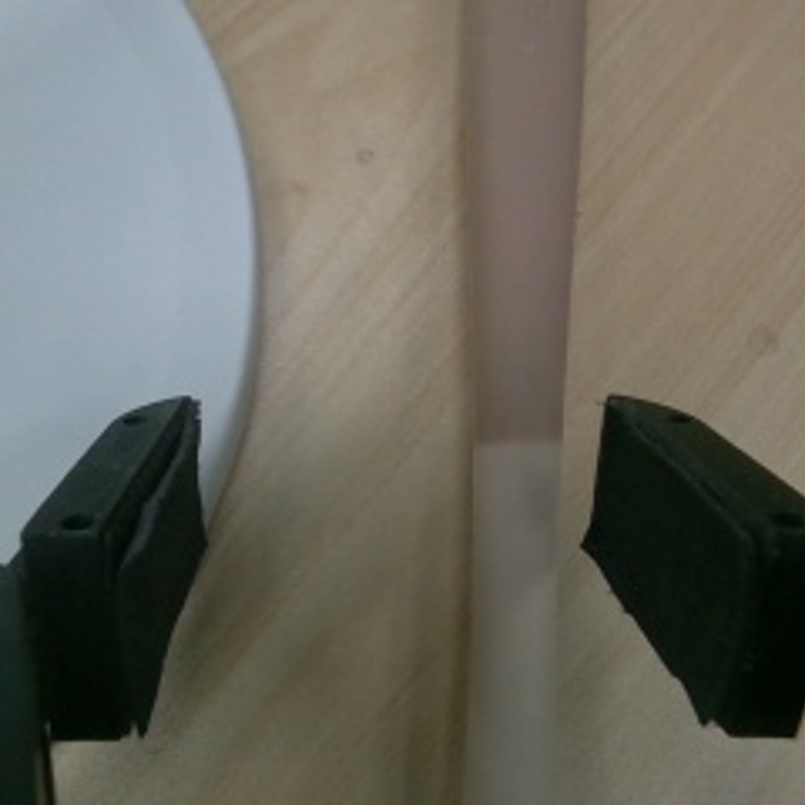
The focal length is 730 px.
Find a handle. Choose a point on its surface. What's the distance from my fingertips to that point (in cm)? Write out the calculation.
Where the fingertips would meet: pixel (395, 444), depth ~ 11.2 cm
Handle: pixel (521, 303), depth ~ 13.4 cm
Forward = object depth - fingertip depth = 13.4 - 11.2 = 2.2 cm
Right of the fingertips ~ 2.6 cm
Down from the fingertips ~ -2.5 cm
Total distance = sqrt(forward**2 + right**2 + down**2) = sqrt(2.2**2 + 2.6**2 + (-2.5)**2) = 4.2 cm
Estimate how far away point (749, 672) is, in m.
0.07
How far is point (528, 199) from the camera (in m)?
0.14
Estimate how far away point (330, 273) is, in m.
0.13
